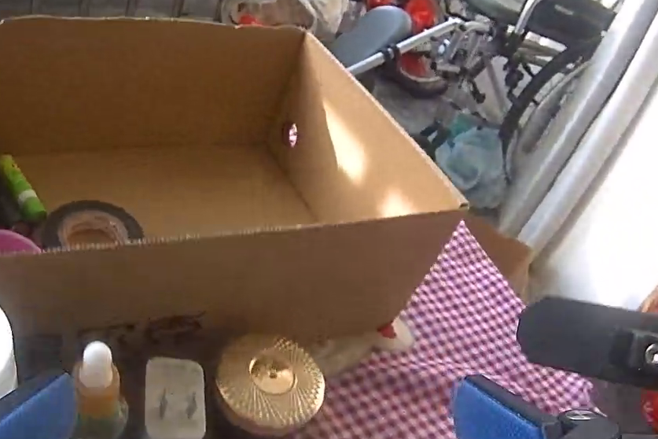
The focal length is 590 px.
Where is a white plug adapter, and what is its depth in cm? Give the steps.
Pixel: (174, 414)
Endpoints: (144, 414), (205, 420)
Size in pixels = sqrt((205 - 144)**2 + (420 - 414)**2) = 61 px
True size ~ 2.6 cm
Depth = focal length * true size / size in pixels = 590 * 2.6 / 61 = 25.1 cm
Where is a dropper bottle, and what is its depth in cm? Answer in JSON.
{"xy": [99, 406], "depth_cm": 20.9}
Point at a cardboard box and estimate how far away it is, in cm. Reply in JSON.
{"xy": [154, 272], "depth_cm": 24.0}
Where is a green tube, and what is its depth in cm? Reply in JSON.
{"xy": [22, 186], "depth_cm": 35.5}
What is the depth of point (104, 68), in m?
0.379
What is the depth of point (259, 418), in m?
0.259
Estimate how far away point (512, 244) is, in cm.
115.8
